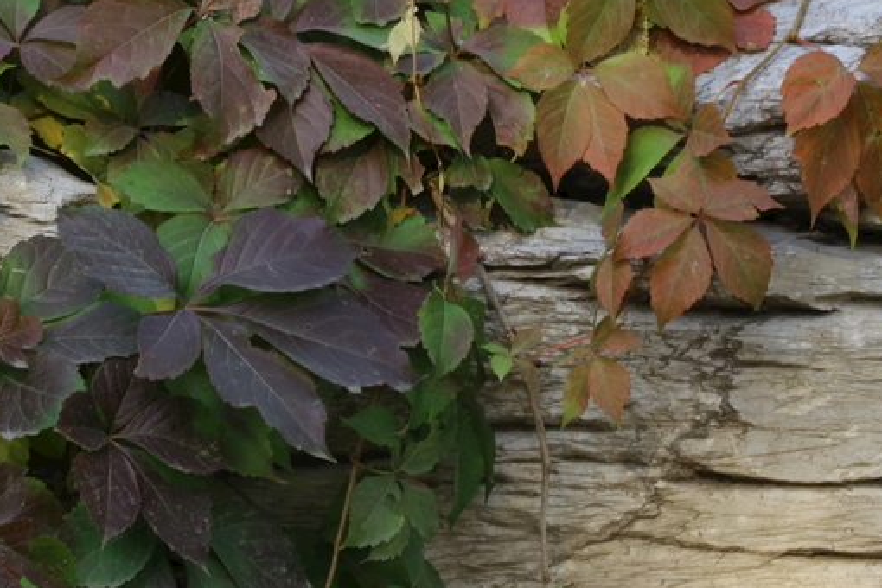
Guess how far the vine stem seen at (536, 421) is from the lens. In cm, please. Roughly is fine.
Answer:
103cm.
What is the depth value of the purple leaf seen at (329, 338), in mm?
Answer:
895mm.
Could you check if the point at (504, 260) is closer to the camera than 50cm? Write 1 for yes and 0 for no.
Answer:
0
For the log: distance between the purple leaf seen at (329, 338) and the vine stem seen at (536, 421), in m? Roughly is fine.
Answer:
0.19m.
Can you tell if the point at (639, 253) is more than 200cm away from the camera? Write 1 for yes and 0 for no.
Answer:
0
